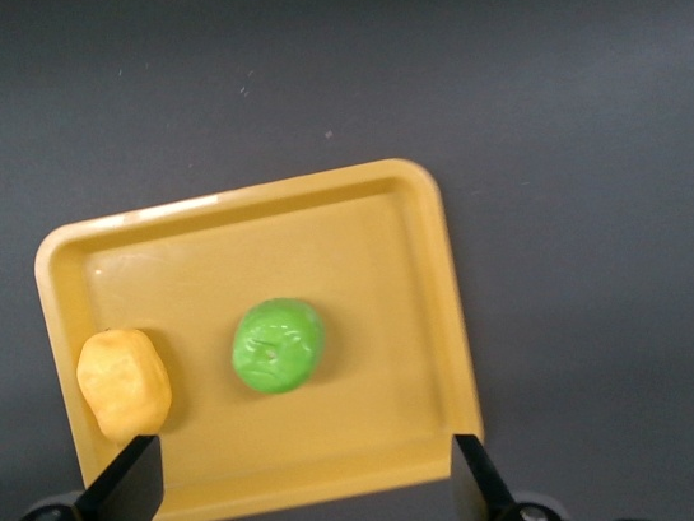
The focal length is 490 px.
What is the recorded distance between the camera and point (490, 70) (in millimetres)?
420

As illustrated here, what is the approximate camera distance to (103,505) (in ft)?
0.365

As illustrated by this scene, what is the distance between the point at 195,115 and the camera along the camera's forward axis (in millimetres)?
409

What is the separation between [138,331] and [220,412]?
0.099m

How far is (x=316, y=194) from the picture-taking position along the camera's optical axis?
0.399 metres

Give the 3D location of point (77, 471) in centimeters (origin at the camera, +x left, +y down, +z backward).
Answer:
(23.4, 18.3, -40.8)

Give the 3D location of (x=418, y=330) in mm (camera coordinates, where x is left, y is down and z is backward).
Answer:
(-60, 60, -418)

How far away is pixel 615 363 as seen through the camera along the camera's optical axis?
1.412ft

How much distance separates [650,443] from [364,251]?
303mm

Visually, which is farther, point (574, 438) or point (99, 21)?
point (574, 438)

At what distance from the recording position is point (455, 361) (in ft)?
1.310

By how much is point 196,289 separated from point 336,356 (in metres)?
0.131

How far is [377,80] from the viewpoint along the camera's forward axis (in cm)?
41.6

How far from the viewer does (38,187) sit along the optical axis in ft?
1.322

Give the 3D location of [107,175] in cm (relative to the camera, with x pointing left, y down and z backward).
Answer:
(20.0, -7.1, -40.6)

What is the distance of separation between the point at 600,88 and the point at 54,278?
18.55 inches

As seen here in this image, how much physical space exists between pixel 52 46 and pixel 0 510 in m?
0.398

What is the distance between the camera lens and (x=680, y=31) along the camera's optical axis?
16.83 inches

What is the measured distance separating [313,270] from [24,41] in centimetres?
30.5
